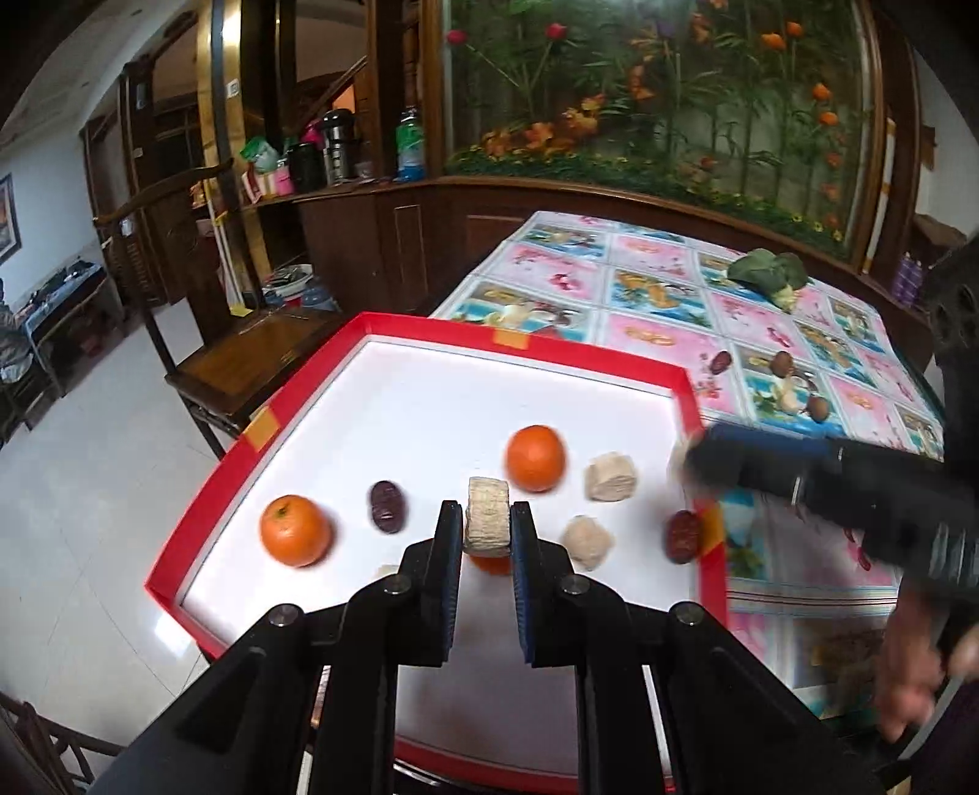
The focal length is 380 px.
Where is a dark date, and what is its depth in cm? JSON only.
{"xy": [387, 506], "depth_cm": 17.4}
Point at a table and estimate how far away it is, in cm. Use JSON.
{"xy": [661, 294], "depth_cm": 42.3}
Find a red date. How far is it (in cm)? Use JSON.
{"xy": [683, 537], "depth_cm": 16.2}
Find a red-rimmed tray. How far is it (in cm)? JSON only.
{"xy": [684, 394], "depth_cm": 24.1}
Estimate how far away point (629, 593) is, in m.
0.155
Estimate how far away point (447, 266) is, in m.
1.523
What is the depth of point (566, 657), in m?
0.064
